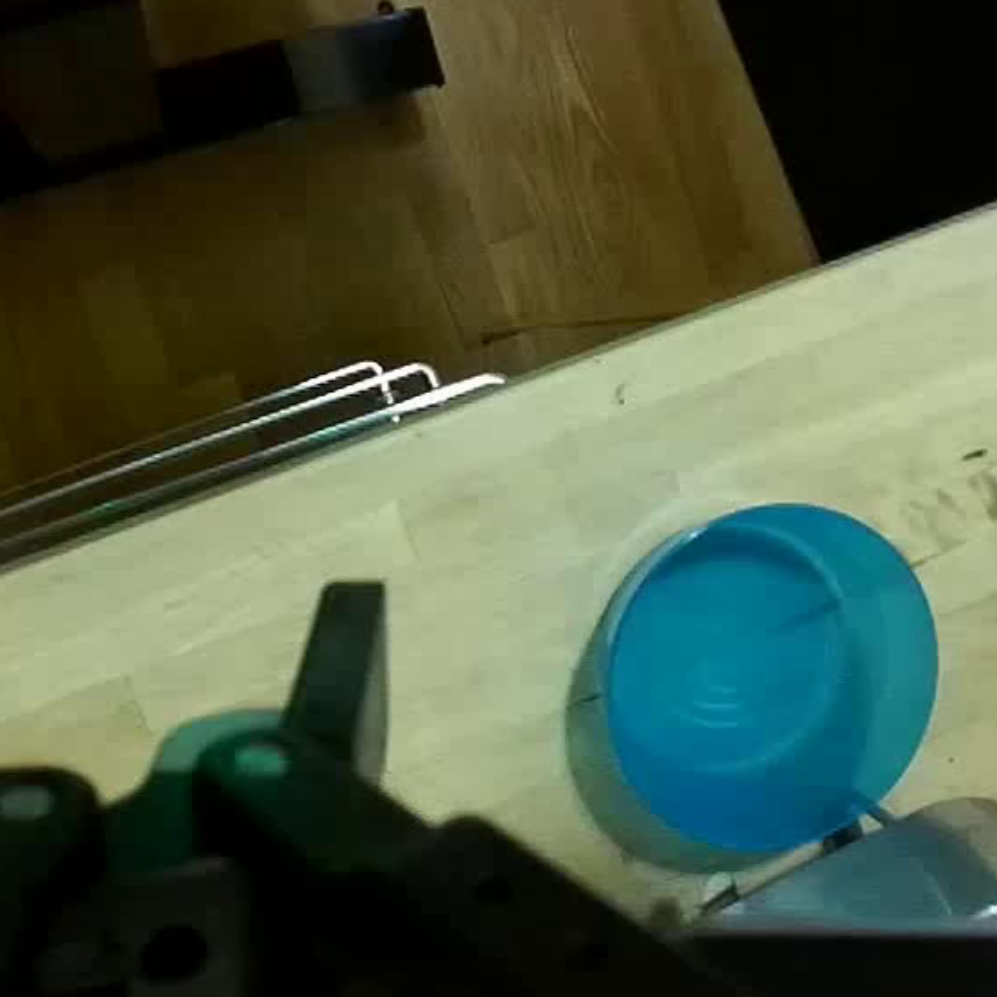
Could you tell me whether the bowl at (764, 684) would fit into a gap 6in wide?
Yes

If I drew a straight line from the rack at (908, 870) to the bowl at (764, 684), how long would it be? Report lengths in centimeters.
It's about 9.1cm.

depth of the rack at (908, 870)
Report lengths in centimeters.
Approximately 40.8cm.

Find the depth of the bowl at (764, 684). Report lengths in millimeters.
480mm, roughly.

